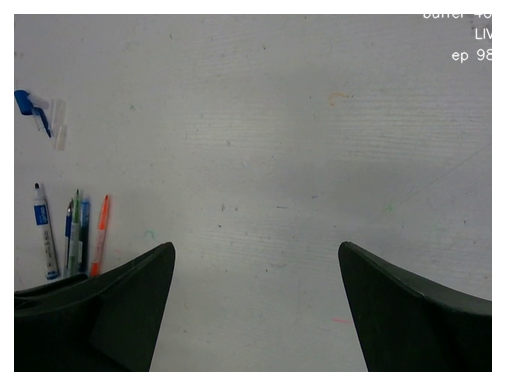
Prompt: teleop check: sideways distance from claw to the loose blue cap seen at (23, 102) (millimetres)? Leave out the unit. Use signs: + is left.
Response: 316

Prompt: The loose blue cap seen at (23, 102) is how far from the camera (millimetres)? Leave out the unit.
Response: 391

